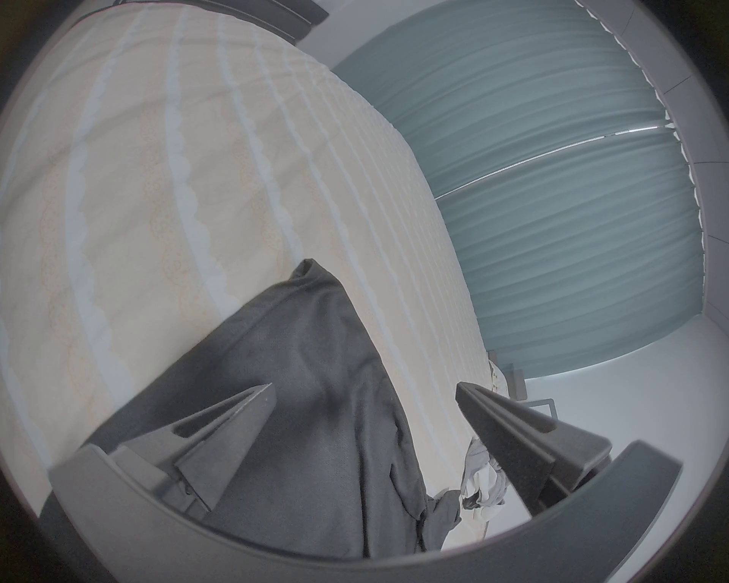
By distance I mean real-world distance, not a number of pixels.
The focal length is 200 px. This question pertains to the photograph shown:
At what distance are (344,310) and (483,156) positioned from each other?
59.50 inches

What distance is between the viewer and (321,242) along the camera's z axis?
196mm

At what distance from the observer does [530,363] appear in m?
1.323

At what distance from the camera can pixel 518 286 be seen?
3.970ft

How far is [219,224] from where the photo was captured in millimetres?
116

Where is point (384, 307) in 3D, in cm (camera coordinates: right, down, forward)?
(2.7, 2.2, 25.9)

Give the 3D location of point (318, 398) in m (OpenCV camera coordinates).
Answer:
(-0.035, 0.083, 0.139)

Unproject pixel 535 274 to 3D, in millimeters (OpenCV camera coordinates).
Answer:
(1226, -116, 1122)

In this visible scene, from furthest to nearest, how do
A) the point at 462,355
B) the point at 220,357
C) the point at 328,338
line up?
the point at 462,355, the point at 328,338, the point at 220,357

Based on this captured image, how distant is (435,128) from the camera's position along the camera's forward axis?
44.07 inches

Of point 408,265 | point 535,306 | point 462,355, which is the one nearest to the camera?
point 408,265

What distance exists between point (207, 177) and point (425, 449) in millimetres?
422

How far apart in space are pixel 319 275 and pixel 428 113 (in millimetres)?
1664

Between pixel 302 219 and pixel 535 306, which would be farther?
pixel 535 306

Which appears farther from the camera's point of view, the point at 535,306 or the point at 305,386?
the point at 535,306

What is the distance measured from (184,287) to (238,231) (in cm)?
5.7

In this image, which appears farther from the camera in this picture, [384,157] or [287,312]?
[384,157]

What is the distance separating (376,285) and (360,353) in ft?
0.335

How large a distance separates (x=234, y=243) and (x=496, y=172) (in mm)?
1545

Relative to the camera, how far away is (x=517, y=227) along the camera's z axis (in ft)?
3.600

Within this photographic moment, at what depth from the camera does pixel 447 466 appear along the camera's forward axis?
1.015 feet

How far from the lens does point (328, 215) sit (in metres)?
0.216

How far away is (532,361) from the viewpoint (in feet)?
4.295
